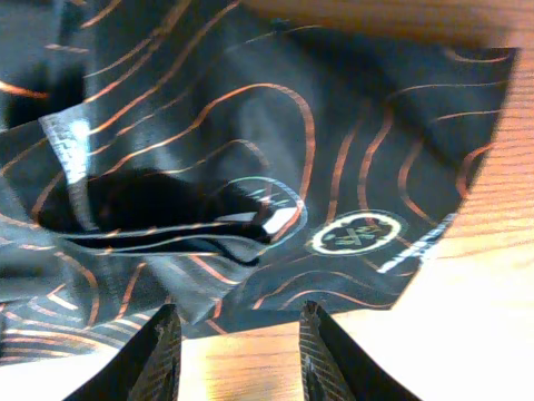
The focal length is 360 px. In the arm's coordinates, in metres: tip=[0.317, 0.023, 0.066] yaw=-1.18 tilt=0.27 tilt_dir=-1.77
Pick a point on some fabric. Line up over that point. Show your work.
Fabric: at (156, 152)
Where the gripper would land: (203, 196)
Offset right in the picture ≈ -0.017 m
Offset up in the picture ≈ 0.022 m
Picture right, in the arm's axes = (cos(yaw), sin(yaw)) = (cos(-1.18), sin(-1.18)) = (0.381, -0.925)
Picture up, in the arm's axes = (-sin(yaw), cos(yaw)) = (0.925, 0.381)
Move = offset right × picture right + offset up × picture up = -0.017 × (0.381, -0.925) + 0.022 × (0.925, 0.381) = (0.014, 0.024) m
Target = tip + move = (0.317, 0.023) + (0.014, 0.024) = (0.331, 0.047) m
Distance to move = √(0.014² + 0.024²) = 0.028 m
Lined up before moving (within 0.02 m)? 0.028 ≥ 0.02, so no
